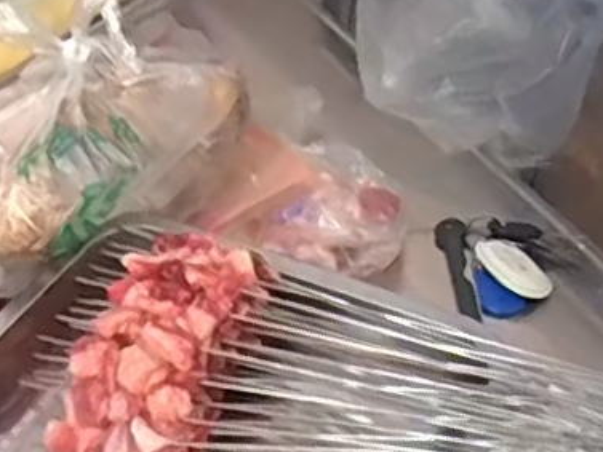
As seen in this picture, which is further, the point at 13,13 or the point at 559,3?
the point at 559,3

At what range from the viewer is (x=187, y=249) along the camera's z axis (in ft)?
1.551

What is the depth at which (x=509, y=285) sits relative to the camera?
1.802 ft

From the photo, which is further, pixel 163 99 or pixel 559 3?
pixel 559 3

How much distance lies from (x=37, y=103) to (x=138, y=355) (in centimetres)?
15.6

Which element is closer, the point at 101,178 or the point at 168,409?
the point at 168,409

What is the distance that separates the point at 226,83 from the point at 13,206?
0.489 feet

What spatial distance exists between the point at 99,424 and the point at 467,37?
339 millimetres

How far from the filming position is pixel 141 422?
1.384 ft

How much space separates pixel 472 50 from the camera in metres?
0.596

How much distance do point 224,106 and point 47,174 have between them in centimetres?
12.2

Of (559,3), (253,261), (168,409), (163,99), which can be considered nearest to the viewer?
(168,409)

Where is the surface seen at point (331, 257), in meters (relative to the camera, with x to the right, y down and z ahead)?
(0.019, 0.020, 0.570)

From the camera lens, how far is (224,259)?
47.4 cm

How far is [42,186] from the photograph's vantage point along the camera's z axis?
47.2 cm

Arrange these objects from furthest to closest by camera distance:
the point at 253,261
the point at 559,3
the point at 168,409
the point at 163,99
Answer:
the point at 559,3
the point at 163,99
the point at 253,261
the point at 168,409

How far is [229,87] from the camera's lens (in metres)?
0.545

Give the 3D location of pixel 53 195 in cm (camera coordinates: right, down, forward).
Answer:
(-12.9, -1.6, 47.0)

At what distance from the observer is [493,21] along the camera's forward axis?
1.913 feet

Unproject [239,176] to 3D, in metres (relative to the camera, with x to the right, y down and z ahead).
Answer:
(-0.042, -0.033, 0.599)

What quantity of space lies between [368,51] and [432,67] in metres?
0.085

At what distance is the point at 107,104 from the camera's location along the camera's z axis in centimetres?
53.1

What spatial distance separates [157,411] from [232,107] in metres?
0.207
